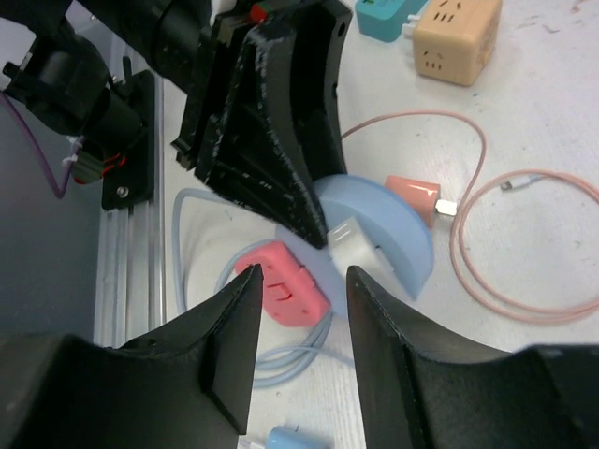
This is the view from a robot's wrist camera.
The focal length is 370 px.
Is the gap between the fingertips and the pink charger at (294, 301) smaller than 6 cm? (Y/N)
N
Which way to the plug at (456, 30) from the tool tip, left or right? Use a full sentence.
From the hand's current position, the plug at (456, 30) is to the right.
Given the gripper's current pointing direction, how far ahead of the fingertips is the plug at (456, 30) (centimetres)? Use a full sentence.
Along the tool axis, the plug at (456, 30) sits beyond the tool tip by 24.1 cm.
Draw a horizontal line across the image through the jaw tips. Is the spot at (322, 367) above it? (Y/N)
N.
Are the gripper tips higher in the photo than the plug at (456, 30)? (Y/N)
N.
